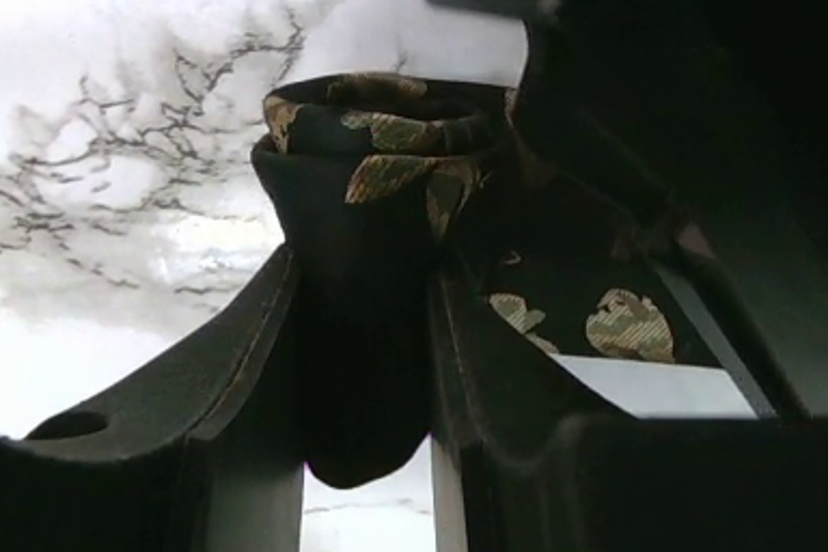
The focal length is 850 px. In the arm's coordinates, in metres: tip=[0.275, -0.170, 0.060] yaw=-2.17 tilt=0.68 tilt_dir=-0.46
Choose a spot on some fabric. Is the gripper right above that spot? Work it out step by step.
Fabric: pixel (387, 171)
Where the gripper would land: (368, 267)
Gap right in the image ~ 0.007 m
Gap up in the image ~ 0.022 m
Image right, in the arm's axes = (cos(yaw), sin(yaw)) = (cos(-2.17), sin(-2.17)) = (-0.564, -0.826)
Image up, in the arm's axes = (-sin(yaw), cos(yaw)) = (0.826, -0.564)
Move = gap right * image right + gap up * image up = 0.007 * (-0.564, -0.826) + 0.022 * (0.826, -0.564) = (0.014, -0.018) m
Target = tip + move = (0.275, -0.170) + (0.014, -0.018) = (0.289, -0.188) m
Length of the move = sqrt(0.014**2 + (-0.018)**2) = 0.023 m
Lined up (within 0.02 m)? 0.023 >= 0.02, so no
